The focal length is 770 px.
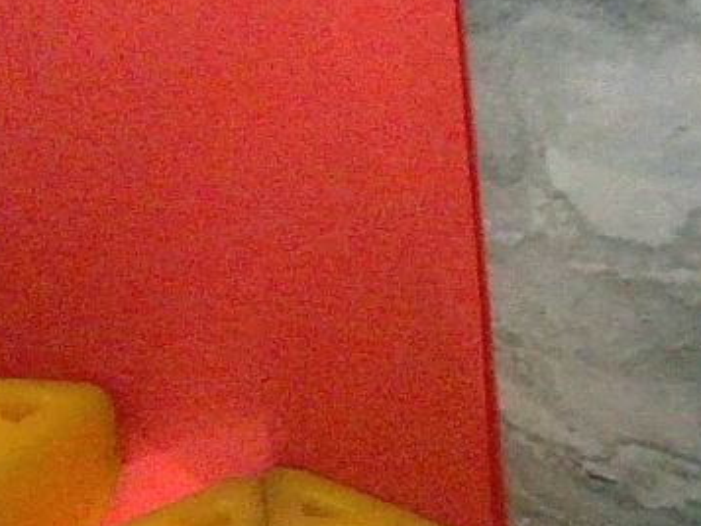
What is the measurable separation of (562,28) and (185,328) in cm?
5.3

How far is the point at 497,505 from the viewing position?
75 millimetres

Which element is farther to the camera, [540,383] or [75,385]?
[75,385]

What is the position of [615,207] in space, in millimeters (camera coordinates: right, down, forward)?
(19, -4, 59)

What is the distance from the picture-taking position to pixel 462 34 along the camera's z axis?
63 mm

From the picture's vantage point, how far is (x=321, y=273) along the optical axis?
7.7 cm

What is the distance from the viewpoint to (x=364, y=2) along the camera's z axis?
0.214ft

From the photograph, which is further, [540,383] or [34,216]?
[34,216]

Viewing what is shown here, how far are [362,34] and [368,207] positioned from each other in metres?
0.016

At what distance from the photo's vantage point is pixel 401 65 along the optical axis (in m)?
0.065

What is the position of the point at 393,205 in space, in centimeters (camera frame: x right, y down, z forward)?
(0.4, -0.5, 7.0)

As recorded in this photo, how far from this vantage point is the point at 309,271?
0.078 m

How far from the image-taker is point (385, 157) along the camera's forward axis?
0.227 ft

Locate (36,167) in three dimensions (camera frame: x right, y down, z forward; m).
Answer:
(-0.038, -0.012, 0.089)

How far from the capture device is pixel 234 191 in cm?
7.9

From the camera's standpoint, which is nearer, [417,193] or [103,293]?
[417,193]

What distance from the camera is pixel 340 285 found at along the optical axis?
76 millimetres

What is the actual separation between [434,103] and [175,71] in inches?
1.13

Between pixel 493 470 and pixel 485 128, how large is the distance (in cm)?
3.2
